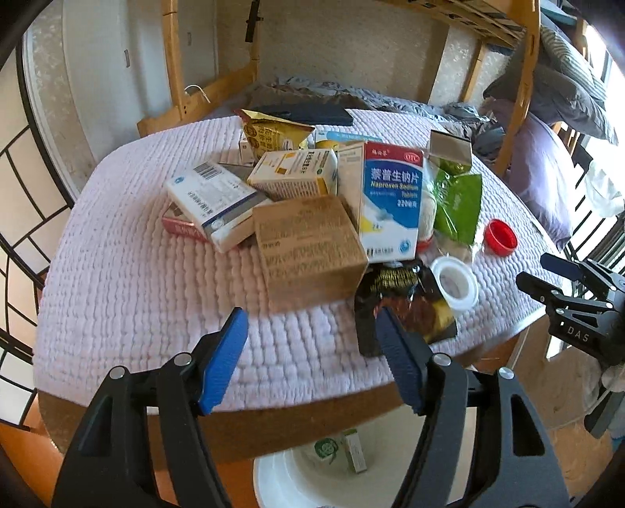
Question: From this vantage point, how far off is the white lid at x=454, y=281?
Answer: around 17 cm

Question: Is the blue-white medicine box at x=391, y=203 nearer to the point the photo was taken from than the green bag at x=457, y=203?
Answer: yes

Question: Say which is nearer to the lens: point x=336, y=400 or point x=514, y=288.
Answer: point x=336, y=400

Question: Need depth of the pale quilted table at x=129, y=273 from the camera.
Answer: around 16 cm

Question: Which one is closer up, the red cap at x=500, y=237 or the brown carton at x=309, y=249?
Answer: the brown carton

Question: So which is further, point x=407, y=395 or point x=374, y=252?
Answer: point x=374, y=252

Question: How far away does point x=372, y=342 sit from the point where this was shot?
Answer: around 14 cm

